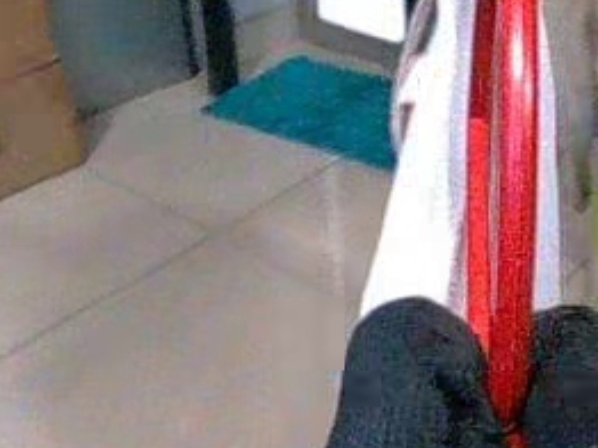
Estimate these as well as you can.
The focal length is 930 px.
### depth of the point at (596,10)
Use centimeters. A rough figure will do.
69

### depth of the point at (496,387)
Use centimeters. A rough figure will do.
8

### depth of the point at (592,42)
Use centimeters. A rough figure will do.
71

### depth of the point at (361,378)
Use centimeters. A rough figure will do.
8

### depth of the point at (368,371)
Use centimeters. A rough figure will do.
8

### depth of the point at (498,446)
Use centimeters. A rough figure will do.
7

